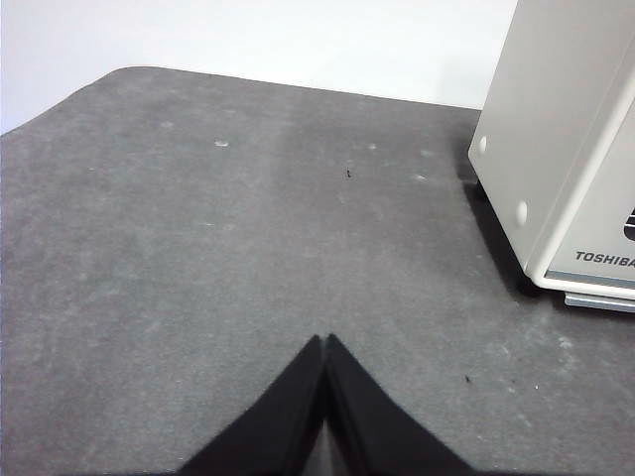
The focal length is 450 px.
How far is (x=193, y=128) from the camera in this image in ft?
1.730

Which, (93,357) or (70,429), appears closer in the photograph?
(70,429)

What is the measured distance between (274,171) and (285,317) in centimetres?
20.9

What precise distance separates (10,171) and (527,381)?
44.8 cm

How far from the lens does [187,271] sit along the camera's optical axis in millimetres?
318

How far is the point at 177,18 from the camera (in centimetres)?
65.9

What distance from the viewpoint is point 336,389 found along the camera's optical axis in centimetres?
9.1

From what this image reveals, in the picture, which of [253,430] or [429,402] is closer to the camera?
[253,430]

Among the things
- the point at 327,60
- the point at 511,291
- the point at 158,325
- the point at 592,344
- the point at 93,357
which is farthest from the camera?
the point at 327,60

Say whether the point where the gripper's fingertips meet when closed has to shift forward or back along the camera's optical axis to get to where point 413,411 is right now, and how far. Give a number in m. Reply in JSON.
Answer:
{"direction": "forward", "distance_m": 0.123}

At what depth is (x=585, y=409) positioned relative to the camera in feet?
0.858

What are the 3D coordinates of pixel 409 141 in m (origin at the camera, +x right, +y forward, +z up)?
(0.107, 0.574, 0.124)

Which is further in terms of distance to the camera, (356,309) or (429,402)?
(356,309)

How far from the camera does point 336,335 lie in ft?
0.933

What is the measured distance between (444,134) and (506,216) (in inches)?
11.10

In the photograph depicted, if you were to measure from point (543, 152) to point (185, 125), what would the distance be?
390 mm

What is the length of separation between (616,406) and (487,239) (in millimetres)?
169

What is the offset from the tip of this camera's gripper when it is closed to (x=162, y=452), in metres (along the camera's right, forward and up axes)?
(-0.077, 0.089, -0.071)

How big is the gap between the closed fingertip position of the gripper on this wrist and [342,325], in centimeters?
17.2

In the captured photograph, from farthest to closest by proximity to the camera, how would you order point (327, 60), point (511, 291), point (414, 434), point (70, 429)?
point (327, 60), point (511, 291), point (70, 429), point (414, 434)

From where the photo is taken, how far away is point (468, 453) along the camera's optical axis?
23.0cm

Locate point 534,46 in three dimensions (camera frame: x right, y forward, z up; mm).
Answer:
(158, 343, 146)

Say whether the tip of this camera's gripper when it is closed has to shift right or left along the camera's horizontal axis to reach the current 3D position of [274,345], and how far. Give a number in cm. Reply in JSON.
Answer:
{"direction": "left", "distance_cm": 3.2}

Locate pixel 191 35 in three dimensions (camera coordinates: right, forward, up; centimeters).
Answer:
(-19.7, 67.2, 30.2)

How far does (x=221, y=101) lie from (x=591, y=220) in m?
0.484

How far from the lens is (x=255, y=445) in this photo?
0.073 meters

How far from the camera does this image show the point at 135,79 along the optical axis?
2.121 ft
